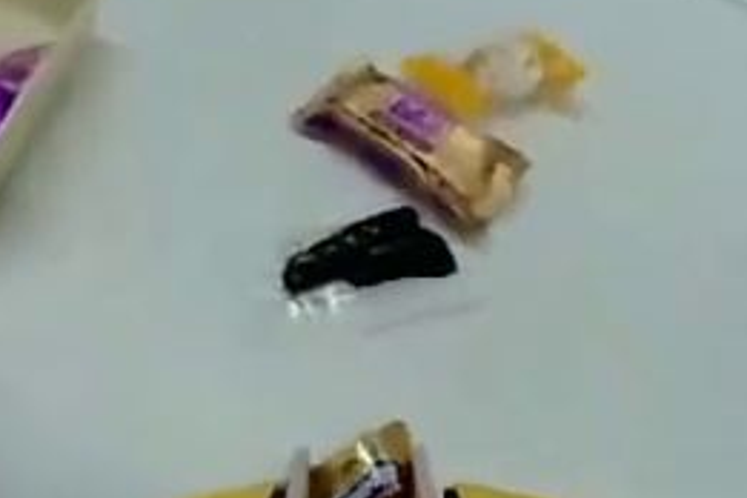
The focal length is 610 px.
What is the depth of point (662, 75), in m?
0.27
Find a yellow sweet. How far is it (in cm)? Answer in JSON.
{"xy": [522, 72], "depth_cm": 23.8}
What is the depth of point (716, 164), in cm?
23.2
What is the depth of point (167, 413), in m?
0.16
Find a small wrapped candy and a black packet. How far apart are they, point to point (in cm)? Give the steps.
Small wrapped candy: at (359, 490), depth: about 12.7 cm
Black packet: at (367, 253), depth: about 18.5 cm
Gap across the image: about 5.0 cm
Depth gap = 18.5 - 12.7 = 5.8 cm
Straight-line distance = sqrt(gap across the image^2 + depth gap^2) = sqrt(5.0^2 + 5.8^2) = 7.7 cm
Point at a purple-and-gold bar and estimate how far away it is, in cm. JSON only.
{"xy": [416, 141], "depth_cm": 20.5}
